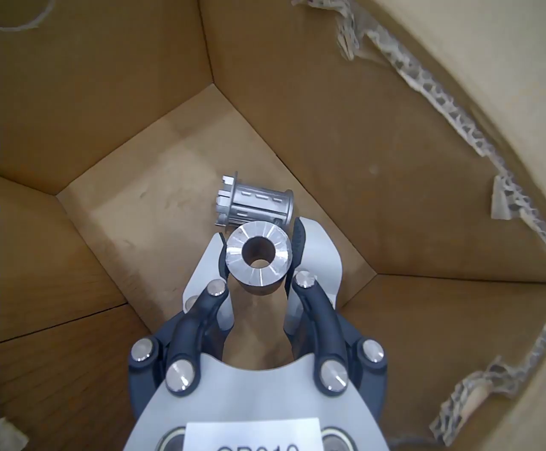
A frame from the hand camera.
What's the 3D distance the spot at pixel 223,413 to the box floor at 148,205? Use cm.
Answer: Approx. 20.9 cm
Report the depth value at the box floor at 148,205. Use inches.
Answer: Approx. 8.4 in
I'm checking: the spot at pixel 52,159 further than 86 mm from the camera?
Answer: Yes
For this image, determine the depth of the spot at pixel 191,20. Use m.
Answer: Approx. 0.168 m
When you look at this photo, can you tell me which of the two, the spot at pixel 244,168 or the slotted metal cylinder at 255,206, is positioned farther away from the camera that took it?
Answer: The spot at pixel 244,168
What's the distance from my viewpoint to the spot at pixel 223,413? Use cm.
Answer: Approx. 5.1 cm
